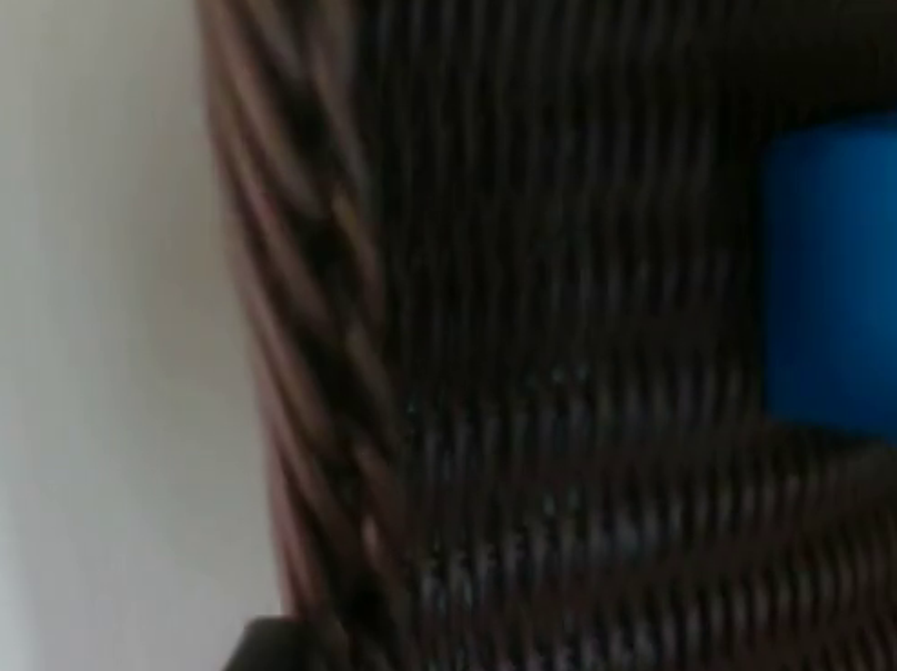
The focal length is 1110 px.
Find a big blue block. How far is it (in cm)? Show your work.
Position in the image: (839, 279)
Edges: (837, 126), (837, 428)
Size in pixels = 428 − 126 = 302 px
Real size ≈ 5.1 cm
Depth = focal length × real size / size in pixels = 1110 × 5.1 / 302 = 18.7 cm
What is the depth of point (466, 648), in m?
0.195
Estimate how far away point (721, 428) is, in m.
0.207
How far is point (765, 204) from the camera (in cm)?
19.9
